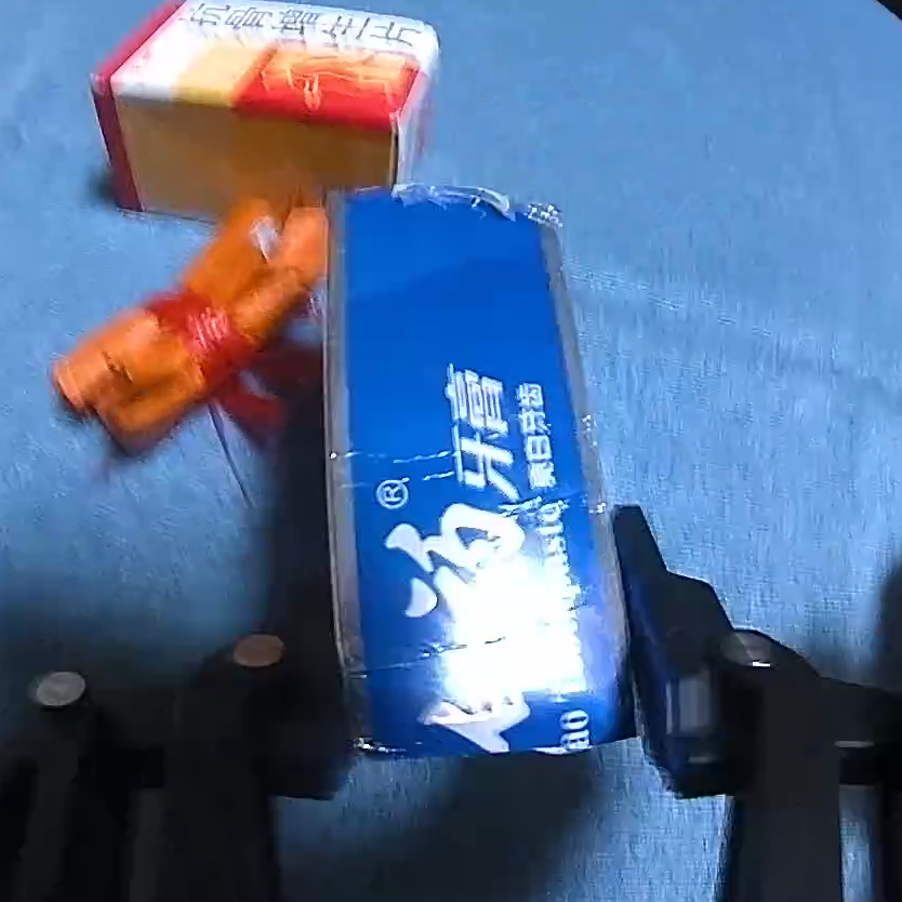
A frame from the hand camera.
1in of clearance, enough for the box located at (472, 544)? no
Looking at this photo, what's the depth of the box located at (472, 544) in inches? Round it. approximately 3in
